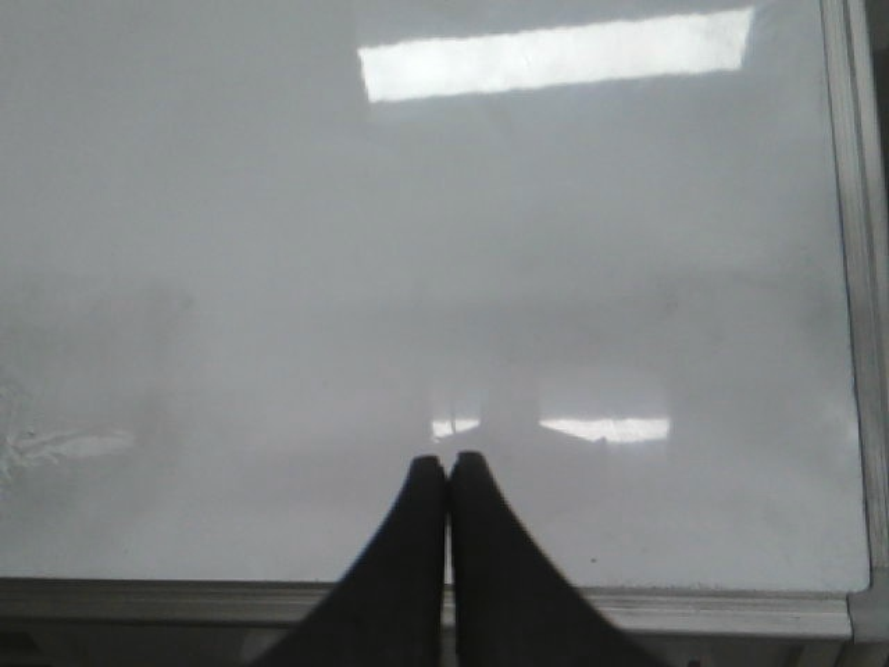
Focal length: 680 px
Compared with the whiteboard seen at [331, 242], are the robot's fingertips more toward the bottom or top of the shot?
The robot's fingertips are nearer the bottom of the shot than the whiteboard seen at [331, 242].
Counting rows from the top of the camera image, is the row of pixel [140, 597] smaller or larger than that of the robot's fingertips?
The row number is larger for pixel [140, 597].
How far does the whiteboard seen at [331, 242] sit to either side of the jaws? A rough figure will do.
Estimate: 55 mm left.
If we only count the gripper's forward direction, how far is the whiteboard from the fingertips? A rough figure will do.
About 222 mm.
